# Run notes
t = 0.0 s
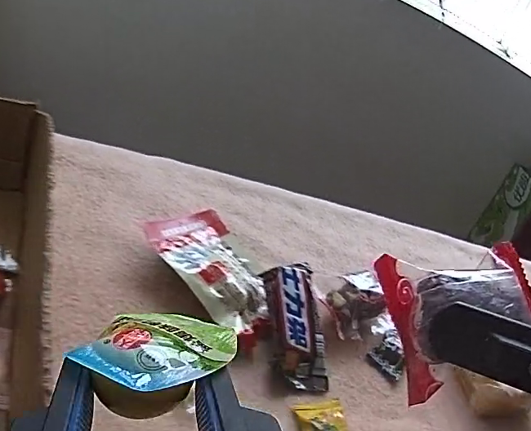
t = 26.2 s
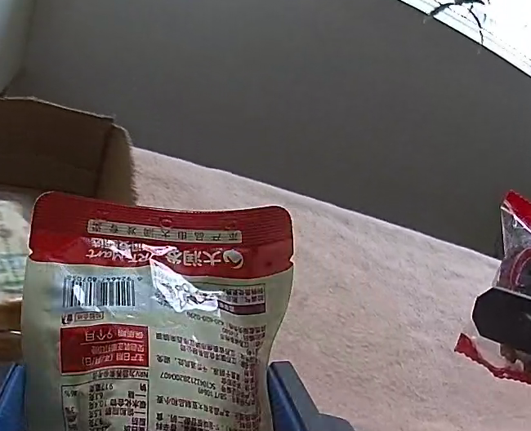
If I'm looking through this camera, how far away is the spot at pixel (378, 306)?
13.1 inches

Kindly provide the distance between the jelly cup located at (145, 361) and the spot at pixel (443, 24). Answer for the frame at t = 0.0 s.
34.7 inches

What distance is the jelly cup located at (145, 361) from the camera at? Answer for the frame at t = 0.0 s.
4.0 inches

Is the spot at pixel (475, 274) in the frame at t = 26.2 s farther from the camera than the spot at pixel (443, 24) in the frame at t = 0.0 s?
no

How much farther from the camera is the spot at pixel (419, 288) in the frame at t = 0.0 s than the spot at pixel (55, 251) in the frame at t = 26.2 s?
1.4 inches

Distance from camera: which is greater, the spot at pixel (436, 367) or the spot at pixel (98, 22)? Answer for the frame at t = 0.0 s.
the spot at pixel (98, 22)

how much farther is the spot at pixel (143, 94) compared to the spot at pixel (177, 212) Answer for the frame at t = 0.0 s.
17.1 inches

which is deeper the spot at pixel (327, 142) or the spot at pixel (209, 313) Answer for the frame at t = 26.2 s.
the spot at pixel (327, 142)

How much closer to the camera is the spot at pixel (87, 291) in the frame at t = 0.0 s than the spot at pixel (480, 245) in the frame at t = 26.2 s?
30.7 inches

